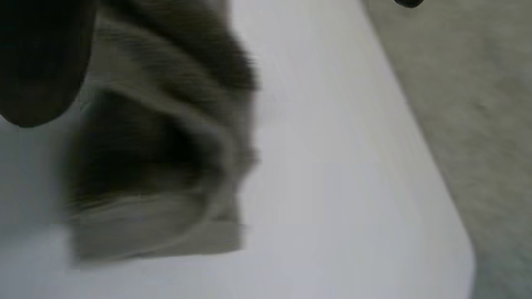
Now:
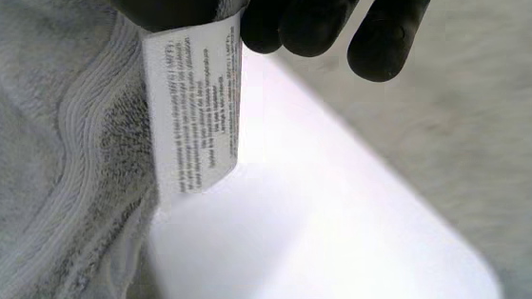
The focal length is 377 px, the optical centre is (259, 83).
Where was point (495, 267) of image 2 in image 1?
[475, 247]
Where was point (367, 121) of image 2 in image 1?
[416, 78]
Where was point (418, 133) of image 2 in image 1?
[461, 107]
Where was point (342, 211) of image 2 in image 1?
[377, 146]
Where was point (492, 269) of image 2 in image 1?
[472, 248]
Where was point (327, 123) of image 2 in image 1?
[379, 65]
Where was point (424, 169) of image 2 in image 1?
[451, 142]
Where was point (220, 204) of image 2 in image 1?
[288, 92]
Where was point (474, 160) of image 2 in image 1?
[505, 150]
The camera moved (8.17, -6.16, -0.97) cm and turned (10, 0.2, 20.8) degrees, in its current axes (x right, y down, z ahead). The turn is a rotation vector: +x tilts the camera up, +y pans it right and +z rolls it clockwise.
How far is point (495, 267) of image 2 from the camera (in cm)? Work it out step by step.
In image 1: (475, 247)
Lens distortion: small
With the camera's turn undone = (475, 247) rotated by (-10, -0.2, -20.8) degrees = (549, 232)
Disparity in x = 549 - 495 = 54 px
Pixels from centre = 549 - 259 = 290 px
Depth = (focal length * move right - pixels from centre * move ahead) / disparity = (377 * 8.17 - 290 * (-0.97)) / 54 = (3080.09 - (-281.3)) / 54 = 3361.39 / 54 = 62.2 cm
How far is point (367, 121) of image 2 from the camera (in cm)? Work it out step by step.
In image 1: (416, 78)
Lens distortion: small
With the camera's turn undone = (416, 78) rotated by (-10, -0.2, -20.8) degrees = (414, 87)
Disparity in x = 414 - 367 = 47 px
Pixels from centre = 414 - 259 = 155 px
Depth = (focal length * move right - pixels from centre * move ahead) / disparity = (377 * 8.17 - 155 * (-0.97)) / 47 = (3080.09 - (-150.35)) / 47 = 3230.44 / 47 = 68.7 cm
